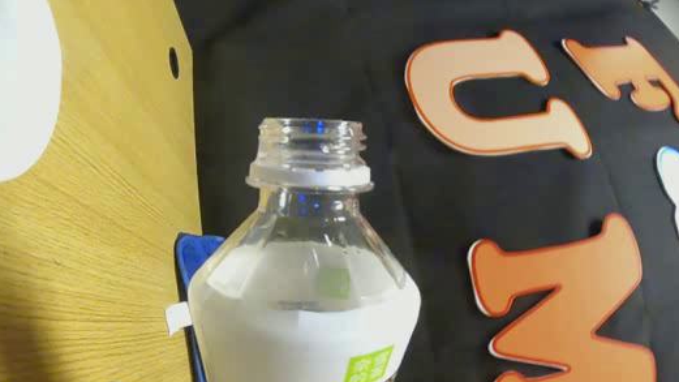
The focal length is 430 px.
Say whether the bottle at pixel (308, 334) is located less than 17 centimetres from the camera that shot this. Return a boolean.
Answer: True
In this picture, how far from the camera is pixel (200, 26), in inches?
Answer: Roughly 26.0 inches from the viewpoint.
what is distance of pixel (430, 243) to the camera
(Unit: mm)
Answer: Pixel (430, 243) sits about 562 millimetres away.
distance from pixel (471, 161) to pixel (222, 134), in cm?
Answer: About 38.1 centimetres.
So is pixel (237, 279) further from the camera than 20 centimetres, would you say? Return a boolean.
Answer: False
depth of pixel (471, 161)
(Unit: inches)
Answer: 24.1 inches.
